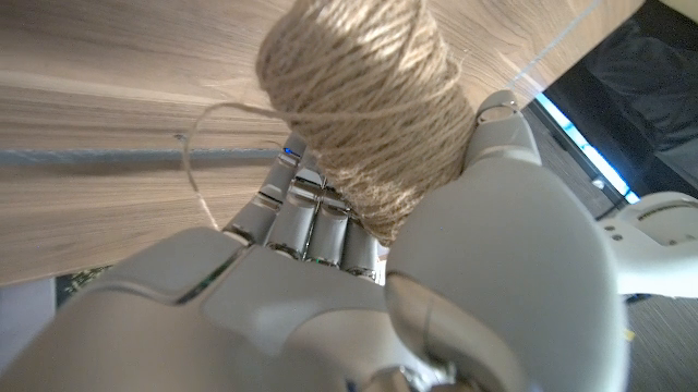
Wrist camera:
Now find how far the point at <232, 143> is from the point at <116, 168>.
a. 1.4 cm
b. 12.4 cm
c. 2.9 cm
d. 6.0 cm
b
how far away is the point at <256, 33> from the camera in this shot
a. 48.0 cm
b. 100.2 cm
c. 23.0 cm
c
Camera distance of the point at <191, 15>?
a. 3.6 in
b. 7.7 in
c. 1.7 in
b
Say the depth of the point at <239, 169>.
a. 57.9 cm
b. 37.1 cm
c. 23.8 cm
b
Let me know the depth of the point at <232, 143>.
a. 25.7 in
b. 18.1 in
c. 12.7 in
c
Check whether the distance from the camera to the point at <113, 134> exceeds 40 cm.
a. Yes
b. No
b
